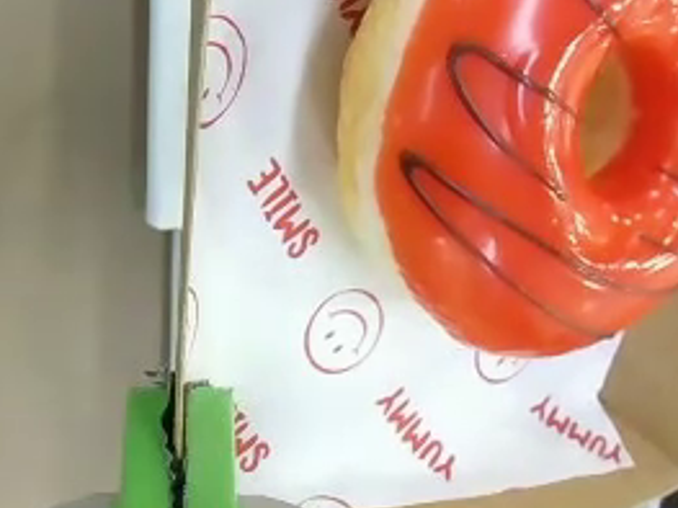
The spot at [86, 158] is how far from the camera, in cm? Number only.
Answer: 38.2
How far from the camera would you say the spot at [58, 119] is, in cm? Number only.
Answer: 37.2
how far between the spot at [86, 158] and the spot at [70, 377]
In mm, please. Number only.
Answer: 98
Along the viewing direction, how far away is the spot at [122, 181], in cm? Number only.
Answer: 39.3
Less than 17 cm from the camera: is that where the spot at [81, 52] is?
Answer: Nope.
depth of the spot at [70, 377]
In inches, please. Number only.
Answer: 15.7
